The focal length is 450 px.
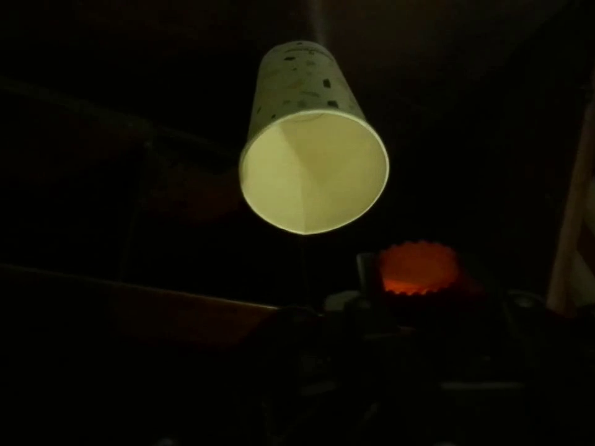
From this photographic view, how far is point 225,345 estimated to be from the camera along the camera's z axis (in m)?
0.32

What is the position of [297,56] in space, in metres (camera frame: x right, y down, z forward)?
(0.000, -0.105, 0.288)

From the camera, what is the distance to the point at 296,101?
9.19 inches

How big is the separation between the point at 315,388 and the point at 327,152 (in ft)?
0.65

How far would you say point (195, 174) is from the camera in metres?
0.37

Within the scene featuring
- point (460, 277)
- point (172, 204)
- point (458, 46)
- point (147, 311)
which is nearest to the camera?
point (460, 277)

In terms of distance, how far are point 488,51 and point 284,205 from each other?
0.665 ft

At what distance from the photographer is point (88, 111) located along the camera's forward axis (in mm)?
331

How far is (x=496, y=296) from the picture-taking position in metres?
0.13

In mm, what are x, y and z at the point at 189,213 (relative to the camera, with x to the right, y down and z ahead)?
(-92, -8, 399)

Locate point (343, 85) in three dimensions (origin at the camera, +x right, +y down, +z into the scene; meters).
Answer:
(0.028, -0.082, 0.269)

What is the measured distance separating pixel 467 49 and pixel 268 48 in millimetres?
149

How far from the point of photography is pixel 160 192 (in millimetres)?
383

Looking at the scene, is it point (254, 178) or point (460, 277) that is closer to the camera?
point (460, 277)

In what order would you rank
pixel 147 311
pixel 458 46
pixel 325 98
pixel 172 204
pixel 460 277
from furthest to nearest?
pixel 172 204 > pixel 458 46 > pixel 147 311 > pixel 325 98 > pixel 460 277

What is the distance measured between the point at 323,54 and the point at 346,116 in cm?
9.6

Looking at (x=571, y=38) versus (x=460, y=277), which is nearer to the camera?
(x=460, y=277)

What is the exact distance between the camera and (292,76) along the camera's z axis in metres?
0.26

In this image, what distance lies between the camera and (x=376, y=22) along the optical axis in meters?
0.31

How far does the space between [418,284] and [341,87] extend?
0.15 metres

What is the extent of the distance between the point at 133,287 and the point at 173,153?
12.8 centimetres

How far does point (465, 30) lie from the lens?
32.3 cm

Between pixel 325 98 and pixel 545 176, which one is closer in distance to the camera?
pixel 325 98
